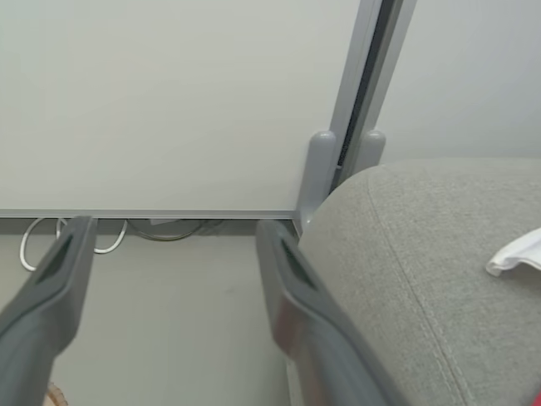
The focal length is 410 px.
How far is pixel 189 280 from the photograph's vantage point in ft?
2.31

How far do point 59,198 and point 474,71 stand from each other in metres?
0.69

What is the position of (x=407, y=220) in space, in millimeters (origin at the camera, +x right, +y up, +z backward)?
(104, -14, -347)

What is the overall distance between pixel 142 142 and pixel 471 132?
1.726 feet

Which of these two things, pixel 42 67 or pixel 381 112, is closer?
pixel 42 67

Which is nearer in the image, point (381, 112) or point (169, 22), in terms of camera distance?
point (169, 22)

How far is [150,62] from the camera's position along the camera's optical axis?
21.87 inches

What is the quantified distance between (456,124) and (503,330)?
1.701ft

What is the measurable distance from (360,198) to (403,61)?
32.6cm

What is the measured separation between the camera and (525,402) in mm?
224

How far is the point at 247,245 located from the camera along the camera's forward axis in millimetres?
799

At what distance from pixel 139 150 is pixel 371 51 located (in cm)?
37.3

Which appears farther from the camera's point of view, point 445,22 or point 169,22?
point 445,22

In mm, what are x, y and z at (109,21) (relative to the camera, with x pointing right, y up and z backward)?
(-212, 244, -511)

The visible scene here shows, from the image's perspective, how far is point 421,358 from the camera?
26.1 cm

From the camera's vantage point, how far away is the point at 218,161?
677 millimetres

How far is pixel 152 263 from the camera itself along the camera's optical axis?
722mm

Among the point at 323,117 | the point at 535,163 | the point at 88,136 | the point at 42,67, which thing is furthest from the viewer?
the point at 323,117

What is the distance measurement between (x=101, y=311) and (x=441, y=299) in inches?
20.41

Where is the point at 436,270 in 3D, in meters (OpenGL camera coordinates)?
(0.108, -0.046, -0.301)

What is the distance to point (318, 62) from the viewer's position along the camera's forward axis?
0.61 metres

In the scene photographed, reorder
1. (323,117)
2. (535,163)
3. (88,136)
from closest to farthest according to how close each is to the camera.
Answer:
(535,163) → (88,136) → (323,117)

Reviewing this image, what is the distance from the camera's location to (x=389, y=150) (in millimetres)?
724
